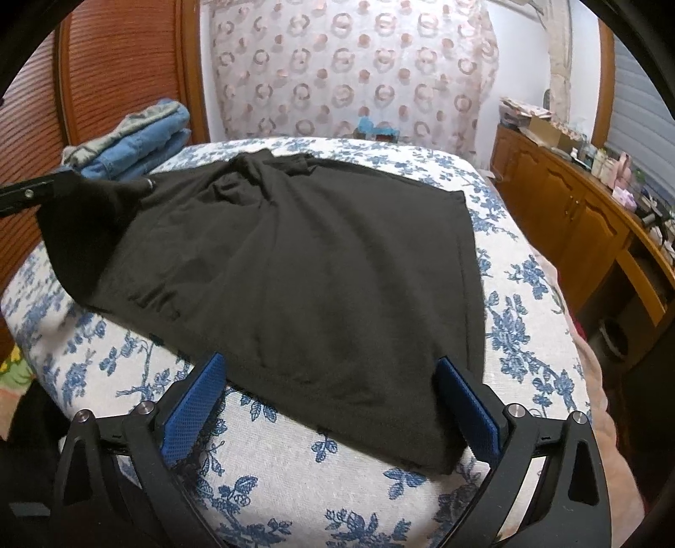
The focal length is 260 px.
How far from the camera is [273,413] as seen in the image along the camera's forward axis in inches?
4.08

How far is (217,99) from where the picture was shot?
1707 mm

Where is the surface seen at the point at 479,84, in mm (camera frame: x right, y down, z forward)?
(1110, -1461, 1284)

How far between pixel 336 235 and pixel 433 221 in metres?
0.087

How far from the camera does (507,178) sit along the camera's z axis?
1.479m

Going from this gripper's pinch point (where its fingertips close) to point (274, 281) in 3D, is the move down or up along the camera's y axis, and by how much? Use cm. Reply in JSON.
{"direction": "up", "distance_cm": 3.5}

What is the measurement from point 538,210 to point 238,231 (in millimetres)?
1637

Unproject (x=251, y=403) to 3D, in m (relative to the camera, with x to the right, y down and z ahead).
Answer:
(-0.036, 0.057, 0.106)

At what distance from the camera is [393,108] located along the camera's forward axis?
5.381ft

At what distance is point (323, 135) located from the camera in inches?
74.36

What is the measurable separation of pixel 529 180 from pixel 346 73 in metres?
1.497

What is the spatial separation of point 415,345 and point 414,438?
0.047 meters

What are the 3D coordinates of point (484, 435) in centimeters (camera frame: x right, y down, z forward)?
(4.9, 5.0, 6.1)

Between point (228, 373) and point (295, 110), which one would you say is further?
point (295, 110)

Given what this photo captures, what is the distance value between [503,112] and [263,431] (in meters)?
2.346

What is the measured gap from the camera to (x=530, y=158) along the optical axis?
1.139m

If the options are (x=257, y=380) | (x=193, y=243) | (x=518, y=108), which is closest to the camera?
(x=257, y=380)

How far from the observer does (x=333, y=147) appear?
1.187 feet

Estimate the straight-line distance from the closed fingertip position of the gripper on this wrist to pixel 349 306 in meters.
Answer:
0.025

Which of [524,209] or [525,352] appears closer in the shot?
[525,352]

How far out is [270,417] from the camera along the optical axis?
0.336ft

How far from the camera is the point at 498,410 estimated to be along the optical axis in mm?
65

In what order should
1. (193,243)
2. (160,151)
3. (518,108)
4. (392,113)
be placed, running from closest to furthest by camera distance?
(193,243) < (160,151) < (518,108) < (392,113)

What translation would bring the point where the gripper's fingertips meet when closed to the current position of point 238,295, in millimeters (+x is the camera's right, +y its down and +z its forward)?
(-54, -27, 14)

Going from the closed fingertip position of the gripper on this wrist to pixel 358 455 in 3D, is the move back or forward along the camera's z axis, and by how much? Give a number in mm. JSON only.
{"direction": "back", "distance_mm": 39}

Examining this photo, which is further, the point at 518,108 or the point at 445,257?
the point at 518,108
